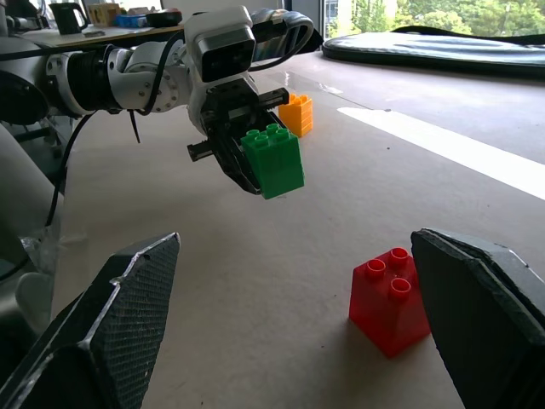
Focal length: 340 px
please estimate depth for the green cube @ (271, 149)
22.0cm.
Measure the width of the green cube @ (271, 149) from the image.
3.4cm.
depth from camera for the red cube @ (387, 307)
15.1cm.
